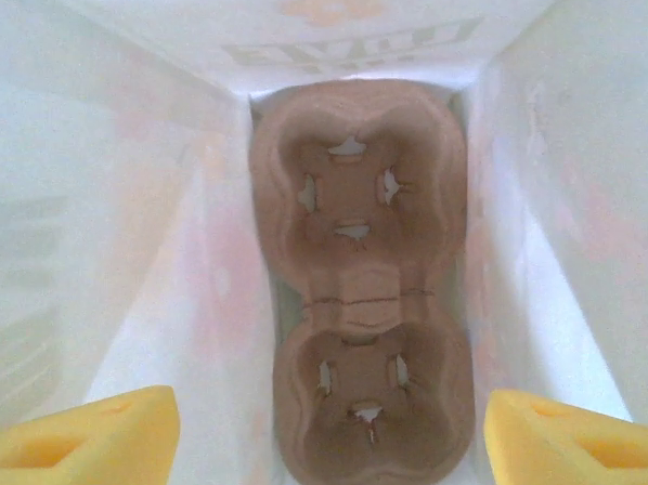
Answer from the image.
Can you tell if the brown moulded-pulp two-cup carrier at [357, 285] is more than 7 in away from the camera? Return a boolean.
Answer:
True
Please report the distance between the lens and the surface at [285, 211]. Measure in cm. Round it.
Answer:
21 cm
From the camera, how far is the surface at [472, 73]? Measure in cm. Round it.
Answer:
20 cm
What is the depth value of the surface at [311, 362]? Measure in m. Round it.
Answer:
0.24 m
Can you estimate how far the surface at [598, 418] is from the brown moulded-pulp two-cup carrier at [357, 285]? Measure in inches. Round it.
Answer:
6 in
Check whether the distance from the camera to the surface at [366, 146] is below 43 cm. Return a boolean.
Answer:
True
